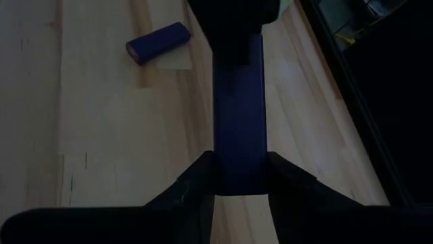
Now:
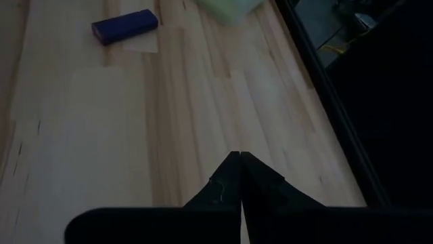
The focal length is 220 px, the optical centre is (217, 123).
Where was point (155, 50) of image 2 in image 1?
[189, 66]
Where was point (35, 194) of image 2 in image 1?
hidden
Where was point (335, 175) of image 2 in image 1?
[369, 191]
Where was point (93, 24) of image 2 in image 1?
[127, 43]
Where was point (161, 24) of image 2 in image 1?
[192, 37]
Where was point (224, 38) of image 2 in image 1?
hidden
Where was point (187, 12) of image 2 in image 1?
hidden
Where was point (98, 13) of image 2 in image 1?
[129, 29]
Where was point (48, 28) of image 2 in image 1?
[82, 49]
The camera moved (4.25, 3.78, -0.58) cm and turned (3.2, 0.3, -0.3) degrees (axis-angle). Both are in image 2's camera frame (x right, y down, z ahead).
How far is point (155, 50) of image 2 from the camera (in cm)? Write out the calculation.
Same point in image 1: (189, 66)
Lens distortion: small
Without the rotation = (189, 66) rotated by (-3.2, -0.3, 0.3) degrees = (188, 79)
Disparity in x = 188 - 155 = 33 px
Pixels from centre = 188 - 217 = -29 px
Depth = (focal length * move right - pixels from centre * move ahead) / disparity = (220 * 4.25 - (-29) * (-0.58)) / 33 = (935 - 16.82) / 33 = 918.18 / 33 = 27.8 cm
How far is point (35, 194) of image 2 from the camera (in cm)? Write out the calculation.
Same point in image 1: hidden, so can't triangulate
Depth by eye ≈ 17.0 cm
